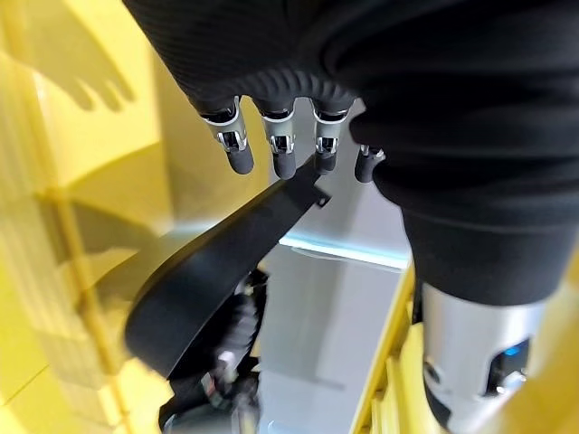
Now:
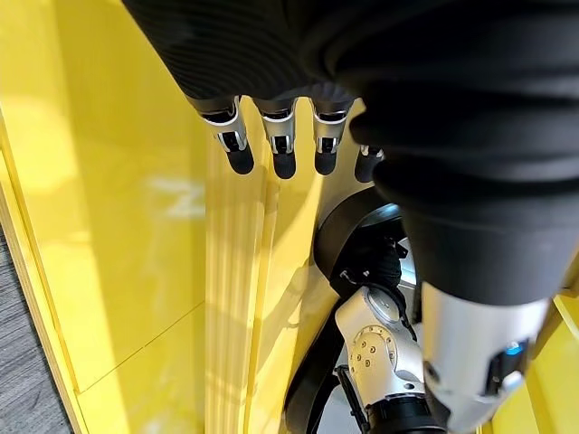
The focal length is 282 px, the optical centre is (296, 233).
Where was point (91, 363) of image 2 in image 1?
out of view
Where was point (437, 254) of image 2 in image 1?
on the gripper
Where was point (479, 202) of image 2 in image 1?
on the gripper
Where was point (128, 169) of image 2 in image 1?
out of view
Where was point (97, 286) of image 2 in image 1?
out of view
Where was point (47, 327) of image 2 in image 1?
out of view
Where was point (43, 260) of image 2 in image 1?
out of view
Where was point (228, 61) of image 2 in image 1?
on the gripper
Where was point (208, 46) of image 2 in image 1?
on the gripper
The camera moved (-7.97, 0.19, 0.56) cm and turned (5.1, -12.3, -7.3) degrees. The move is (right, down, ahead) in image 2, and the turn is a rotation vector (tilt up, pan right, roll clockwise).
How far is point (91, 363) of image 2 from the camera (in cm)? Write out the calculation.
Match in image 1: out of view, so can't triangulate
Estimated depth ≈ 45.4 cm
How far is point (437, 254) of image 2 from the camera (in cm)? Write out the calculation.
Match in image 1: it moves with the camera, so can't triangulate
Estimated depth ≈ 6.2 cm
